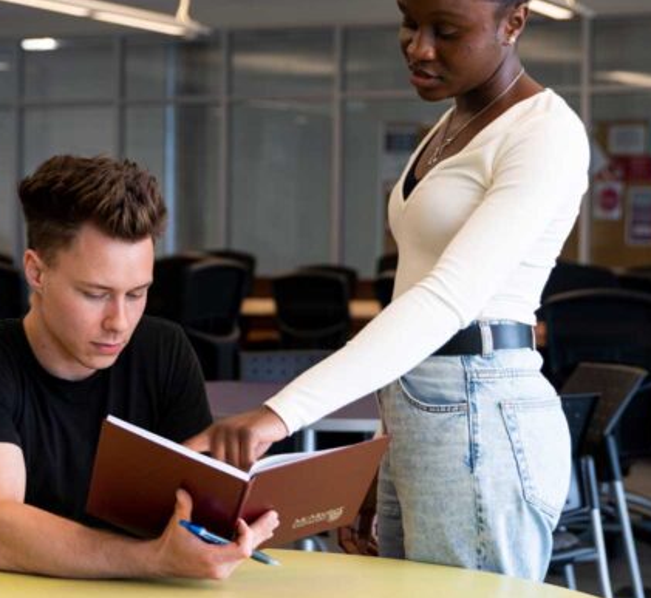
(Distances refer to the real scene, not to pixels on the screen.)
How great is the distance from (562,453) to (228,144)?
38.7ft

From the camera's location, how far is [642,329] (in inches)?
230

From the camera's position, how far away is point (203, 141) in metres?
14.0

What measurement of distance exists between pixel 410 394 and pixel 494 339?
13cm

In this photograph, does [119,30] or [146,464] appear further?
[119,30]

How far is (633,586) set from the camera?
5.59 meters

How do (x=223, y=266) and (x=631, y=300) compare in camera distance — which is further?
(x=223, y=266)

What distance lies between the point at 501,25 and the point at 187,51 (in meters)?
12.0

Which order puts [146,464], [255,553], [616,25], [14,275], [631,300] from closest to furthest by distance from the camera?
[146,464] < [255,553] < [631,300] < [14,275] < [616,25]

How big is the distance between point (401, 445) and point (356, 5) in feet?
36.9

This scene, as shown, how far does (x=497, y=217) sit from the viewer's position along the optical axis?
2.16m

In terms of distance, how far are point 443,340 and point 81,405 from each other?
1.69ft

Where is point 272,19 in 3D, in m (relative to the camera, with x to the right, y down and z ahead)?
(-0.42, -2.24, 13.54)

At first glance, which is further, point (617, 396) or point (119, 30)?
point (119, 30)

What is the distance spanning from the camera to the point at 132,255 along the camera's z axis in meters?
2.19

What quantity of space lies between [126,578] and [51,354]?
35cm

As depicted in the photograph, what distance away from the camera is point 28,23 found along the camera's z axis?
47.2 ft

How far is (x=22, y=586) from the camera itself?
2.01 meters

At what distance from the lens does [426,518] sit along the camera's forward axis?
2.24m

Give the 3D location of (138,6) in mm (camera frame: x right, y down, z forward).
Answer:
(-1471, -2298, 13282)

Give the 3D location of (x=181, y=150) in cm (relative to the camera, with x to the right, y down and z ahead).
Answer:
(-120, -124, 1411)

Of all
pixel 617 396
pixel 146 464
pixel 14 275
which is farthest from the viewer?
pixel 14 275

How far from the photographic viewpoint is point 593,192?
12924 mm
